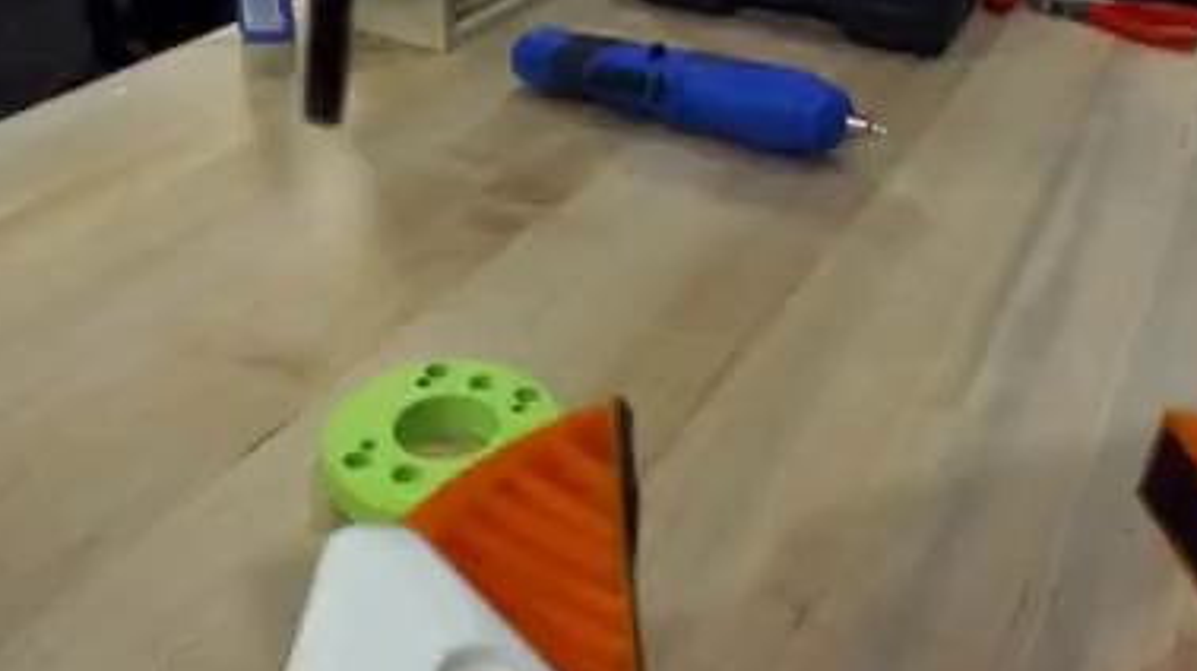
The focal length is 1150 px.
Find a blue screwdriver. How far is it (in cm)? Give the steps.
Location: (764, 106)
Endpoints: (513, 64), (878, 126)
Span in the image = √((878 − 513)² + (126 − 64)²) = 370 px
True span ≈ 22.1 cm
Distance from the camera = focal length × true span ÷ span in the image = 1150 × 22.1 ÷ 370 = 68.7 cm
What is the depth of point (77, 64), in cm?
247.2
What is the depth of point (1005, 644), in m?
0.377
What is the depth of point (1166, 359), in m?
0.514
